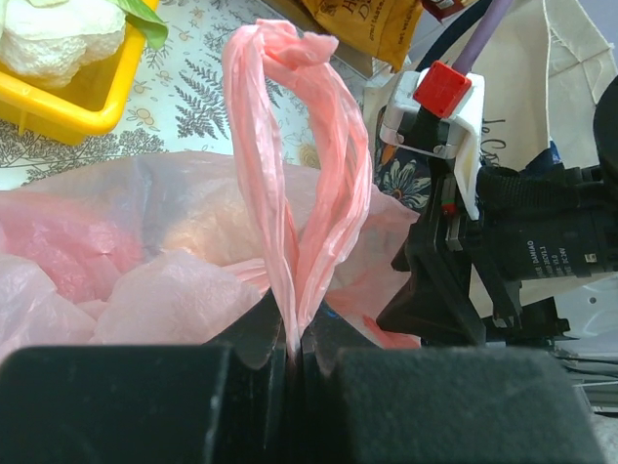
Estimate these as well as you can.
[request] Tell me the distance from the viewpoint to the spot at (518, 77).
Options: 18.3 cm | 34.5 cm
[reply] 34.5 cm
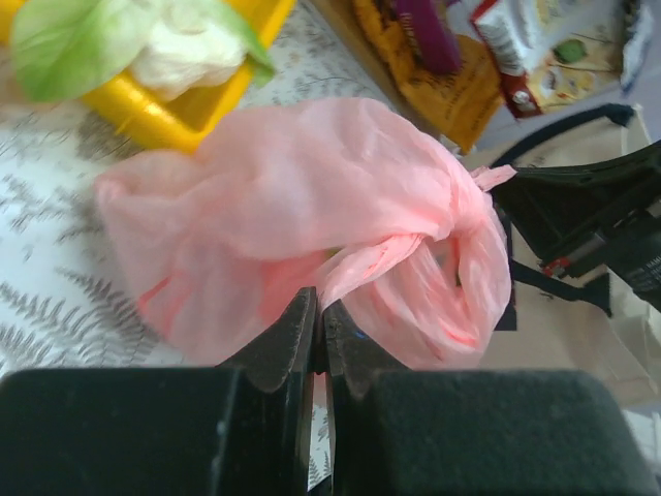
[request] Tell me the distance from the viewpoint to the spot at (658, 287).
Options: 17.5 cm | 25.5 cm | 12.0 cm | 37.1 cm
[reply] 25.5 cm
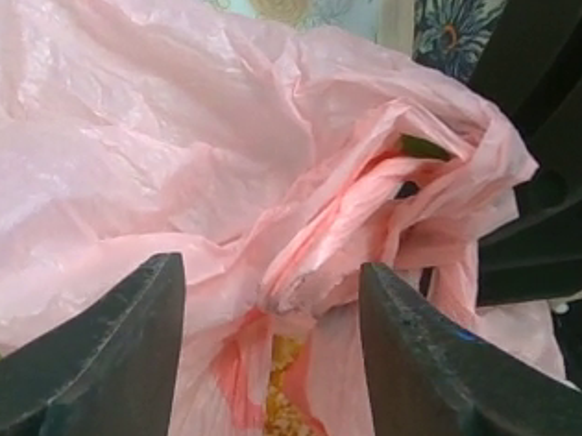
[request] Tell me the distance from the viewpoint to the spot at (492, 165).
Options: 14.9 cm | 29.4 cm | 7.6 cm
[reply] 14.9 cm
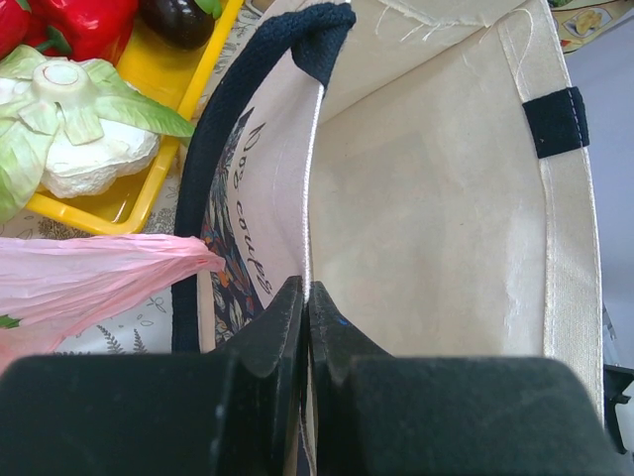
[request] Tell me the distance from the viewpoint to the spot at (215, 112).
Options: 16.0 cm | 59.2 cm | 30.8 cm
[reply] 16.0 cm
